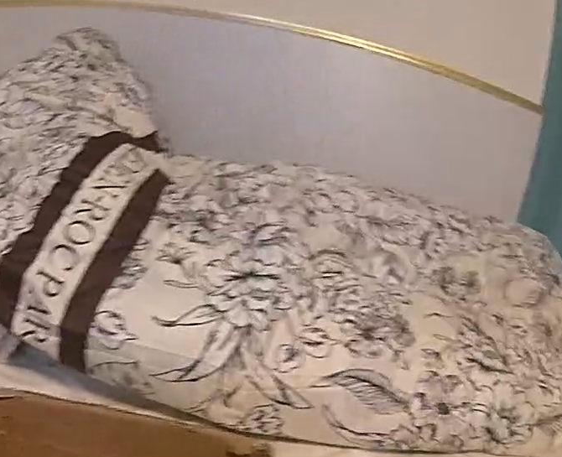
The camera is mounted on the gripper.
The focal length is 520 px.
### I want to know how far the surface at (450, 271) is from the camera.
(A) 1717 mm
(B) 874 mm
B

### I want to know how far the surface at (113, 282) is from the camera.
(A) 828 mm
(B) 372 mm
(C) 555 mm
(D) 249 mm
C

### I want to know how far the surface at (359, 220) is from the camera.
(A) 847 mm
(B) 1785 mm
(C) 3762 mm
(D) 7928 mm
A

